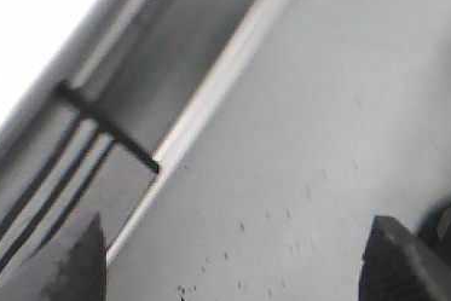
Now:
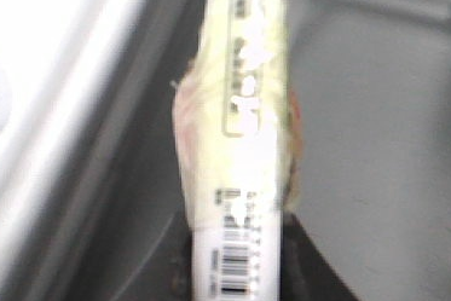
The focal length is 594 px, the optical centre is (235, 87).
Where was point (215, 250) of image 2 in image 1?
moved
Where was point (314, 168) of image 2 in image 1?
[324, 64]
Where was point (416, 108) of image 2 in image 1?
[434, 28]
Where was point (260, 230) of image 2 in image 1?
moved
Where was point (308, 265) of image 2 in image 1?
on the gripper
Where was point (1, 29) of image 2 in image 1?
out of view
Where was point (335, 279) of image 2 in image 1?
on the gripper
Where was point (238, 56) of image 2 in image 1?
out of view
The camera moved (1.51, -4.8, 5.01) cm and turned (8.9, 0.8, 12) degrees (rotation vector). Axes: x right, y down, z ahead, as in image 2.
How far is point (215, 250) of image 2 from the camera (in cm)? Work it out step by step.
In image 1: it moved, so can't triangulate
Estimated depth ≈ 8.7 cm
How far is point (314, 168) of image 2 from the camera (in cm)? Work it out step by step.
In image 1: (324, 64)
Lens distortion: small
Corrected for the turn = (324, 64) rotated by (-8.9, -0.8, -12) degrees = (319, 139)
Parallax in y = 139 − 168 = -29 px
Pixels from centre = 139 − 87 = 52 px
Depth = (focal length × move down − pixels from centre × move ahead) ÷ parallax = (594 × (-4.8) − 52 × 5.01) ÷ (-29) = (-2851.2 − 260.52) ÷ (-29) = -3111.72 ÷ (-29) = 107.3 cm
